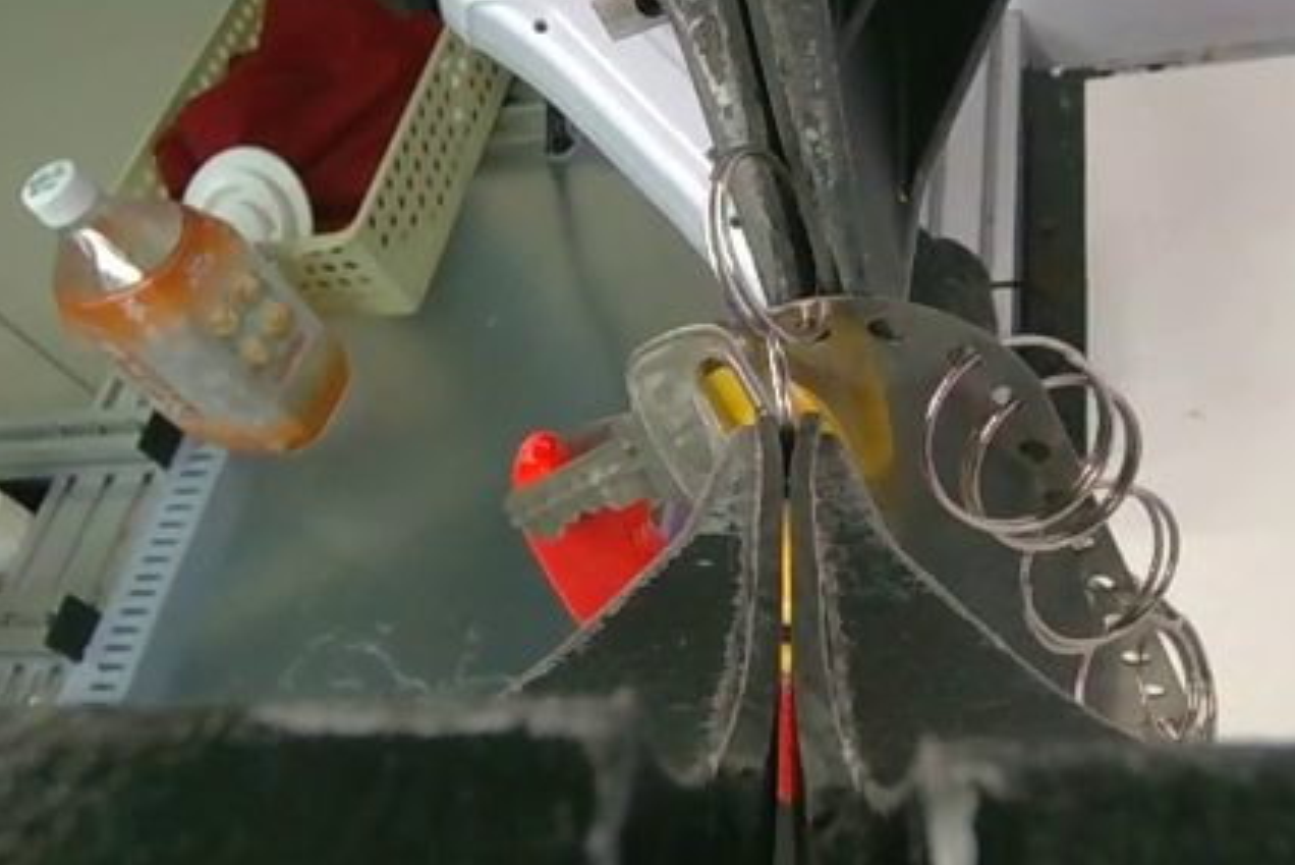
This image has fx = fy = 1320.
**Is the bottle at <184, 304> closest to the right or left edge of the photo?
1. left
2. right**
1. left

**Sorting the image centre and the basket at <355, 270> by x ascending, which comes first, the centre or the object?
1. the centre
2. the object**
2. the object

